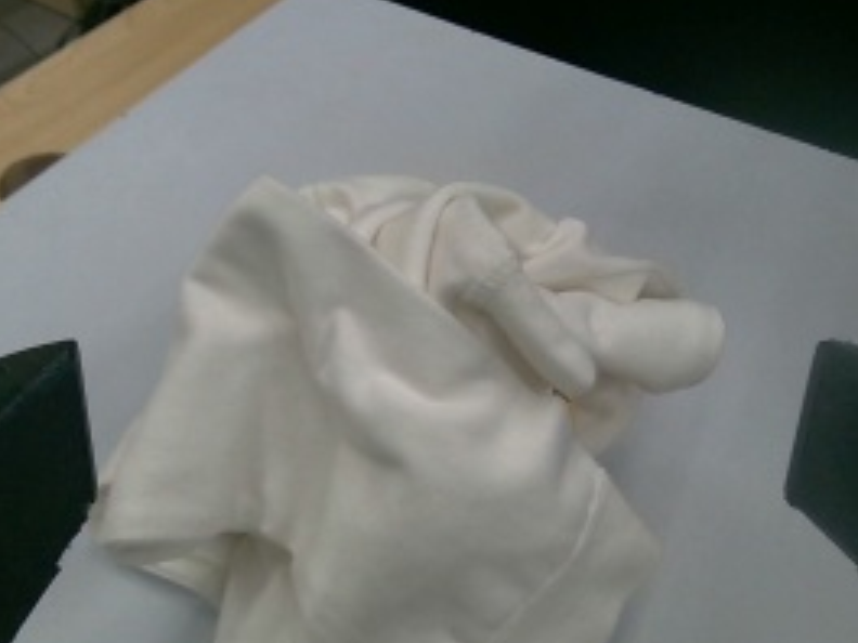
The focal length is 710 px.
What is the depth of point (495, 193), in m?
0.19
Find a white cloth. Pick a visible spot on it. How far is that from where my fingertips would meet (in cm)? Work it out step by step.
Where the fingertips would meet: pixel (427, 366), depth ≈ 11.2 cm
White cloth: pixel (391, 485), depth ≈ 17.2 cm
Forward = object depth - fingertip depth = 17.2 - 11.2 = 6.0 cm
Right of the fingertips ≈ -0.3 cm
Down from the fingertips ≈ 3.0 cm
Total distance = sqrt(forward^2 + right^2 + down^2) = sqrt(6.0^2 + (-0.3)^2 + 3.0^2) = 6.7 cm
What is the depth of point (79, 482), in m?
0.08
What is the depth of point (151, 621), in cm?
23.4
